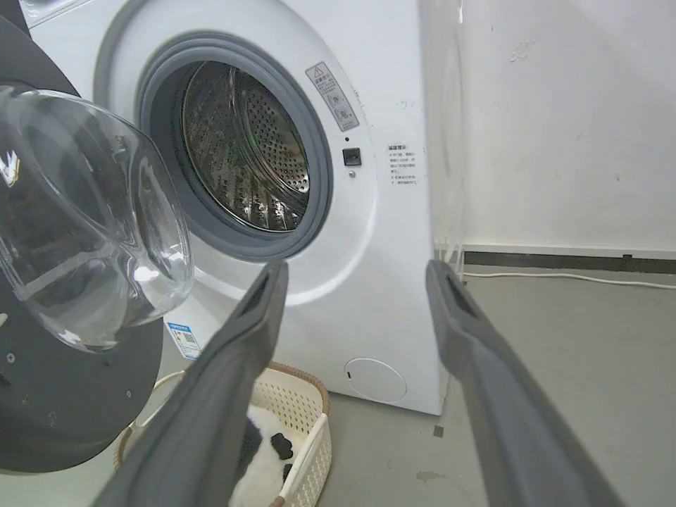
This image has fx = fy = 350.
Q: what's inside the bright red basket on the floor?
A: The basket is cream rather than red, and it holds something soft-looking in white and black.
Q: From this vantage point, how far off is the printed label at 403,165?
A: 39.0 centimetres
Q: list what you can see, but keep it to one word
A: Washer
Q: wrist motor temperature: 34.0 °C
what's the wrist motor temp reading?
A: 34.0 °C
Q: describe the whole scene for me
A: A white front-loading washing machine stands on a grey floor with its round door swung open, showing a perforated metal drum. A cream basket with something white and black in it sits on the floor in front, and two dark gripper fingers reach in from the bottom. There's a white wall and a thin white cable in the background on the right.
